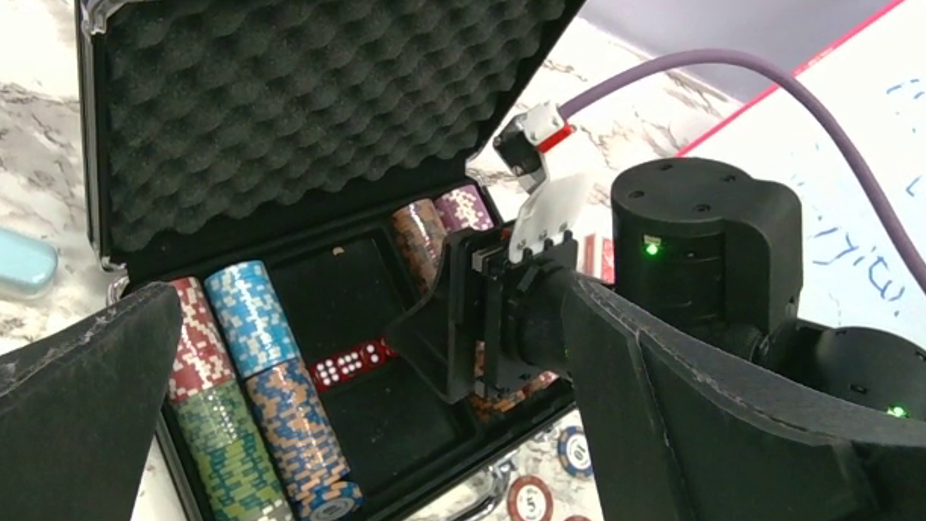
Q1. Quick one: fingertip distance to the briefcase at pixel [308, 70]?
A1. 22.4 cm

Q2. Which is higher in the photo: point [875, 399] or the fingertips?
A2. the fingertips

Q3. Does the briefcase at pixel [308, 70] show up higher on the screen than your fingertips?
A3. yes

